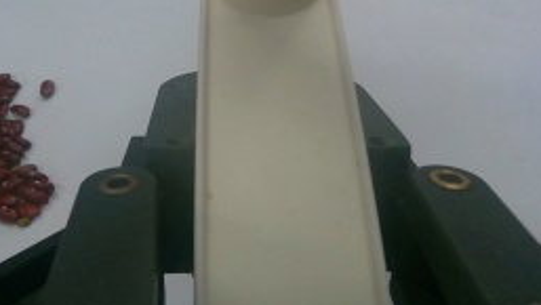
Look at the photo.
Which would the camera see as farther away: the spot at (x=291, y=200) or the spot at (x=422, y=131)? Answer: the spot at (x=422, y=131)
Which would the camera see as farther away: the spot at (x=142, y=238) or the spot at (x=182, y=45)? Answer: the spot at (x=182, y=45)
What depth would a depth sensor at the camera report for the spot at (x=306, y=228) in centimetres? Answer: approx. 7.2 centimeters
